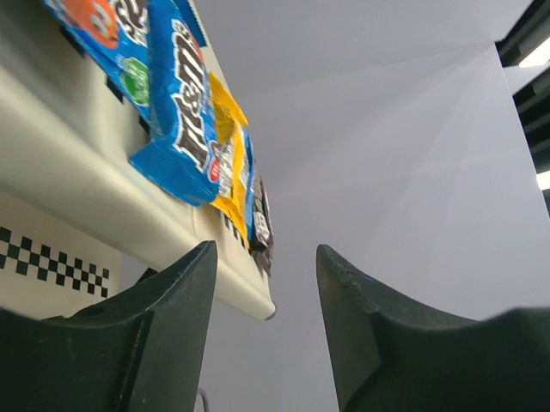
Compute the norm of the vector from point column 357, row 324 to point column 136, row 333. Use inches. ~2.0 inches
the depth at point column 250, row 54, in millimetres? ~660 millimetres
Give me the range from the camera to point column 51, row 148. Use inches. ~3.7 inches
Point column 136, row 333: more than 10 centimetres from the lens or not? nope
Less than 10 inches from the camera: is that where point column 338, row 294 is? yep
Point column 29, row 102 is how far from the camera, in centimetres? ~8.6 centimetres
